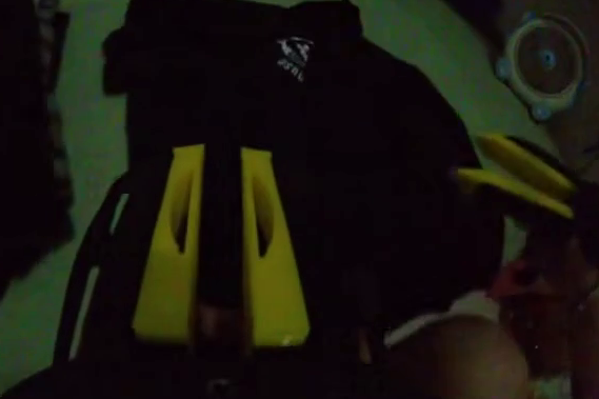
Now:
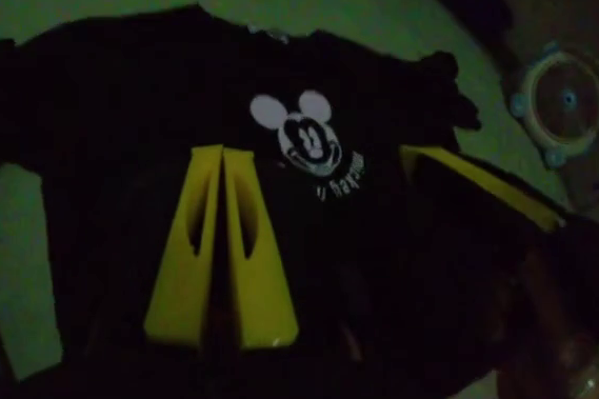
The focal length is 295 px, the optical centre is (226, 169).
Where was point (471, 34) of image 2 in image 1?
[459, 15]
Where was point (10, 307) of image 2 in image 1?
[86, 139]
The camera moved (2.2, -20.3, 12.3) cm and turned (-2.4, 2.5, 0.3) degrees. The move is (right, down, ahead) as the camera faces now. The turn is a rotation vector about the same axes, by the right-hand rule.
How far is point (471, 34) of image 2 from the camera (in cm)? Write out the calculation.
Match in image 1: (459, 15)
Lens distortion: too large to triangulate
Estimated depth ~ 88.8 cm
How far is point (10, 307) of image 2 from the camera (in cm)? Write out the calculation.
Match in image 1: (86, 139)
Lens distortion: too large to triangulate
Estimated depth ~ 24.4 cm
